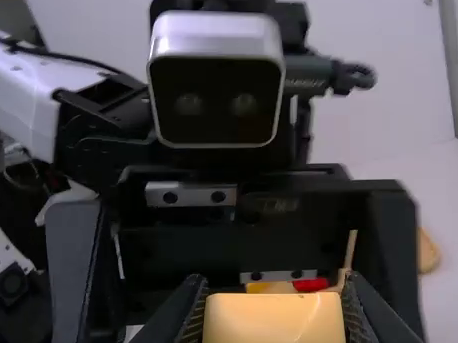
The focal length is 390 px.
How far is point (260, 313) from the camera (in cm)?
8.5
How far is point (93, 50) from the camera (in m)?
0.772
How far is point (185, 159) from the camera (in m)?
0.164
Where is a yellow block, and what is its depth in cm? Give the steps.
Pixel: (264, 339)
Endpoints: (203, 339), (344, 339)
Span in the image = 344 - 203 = 141 px
Physical span ≈ 3.0 cm
Depth = focal length × physical span / span in the image = 390 × 3.0 / 141 = 8.3 cm
